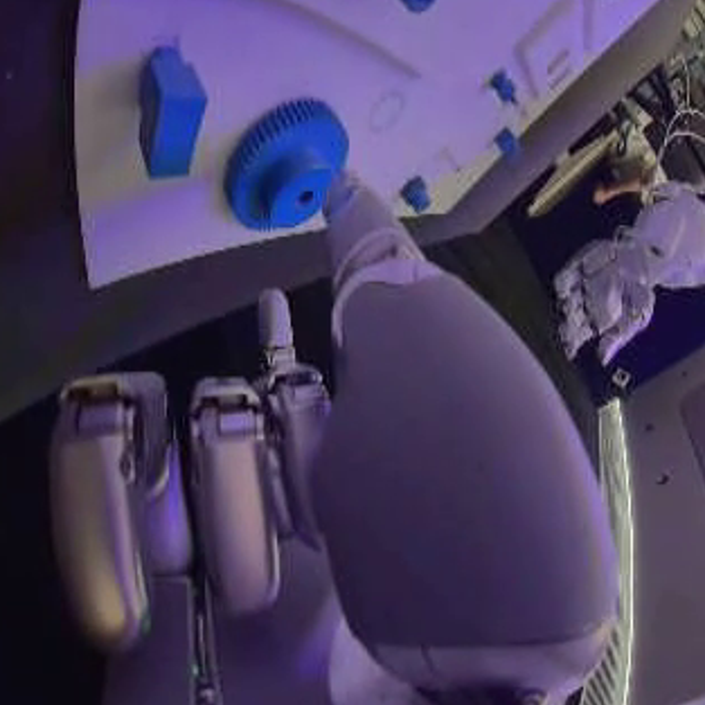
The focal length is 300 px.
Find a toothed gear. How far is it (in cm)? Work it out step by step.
Position in the image: (287, 163)
Edge pixels: (236, 216), (335, 117)
Size in the image = √((335 - 236)² + (216 - 117)²) = 140 px
True size ≈ 5.6 cm
Distance = focal length · true size / size in the image = 300 · 5.6 / 140 = 12.0 cm
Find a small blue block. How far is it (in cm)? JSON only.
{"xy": [170, 91], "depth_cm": 5.4}
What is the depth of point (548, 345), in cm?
183.8
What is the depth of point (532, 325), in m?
1.747
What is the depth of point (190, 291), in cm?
18.5
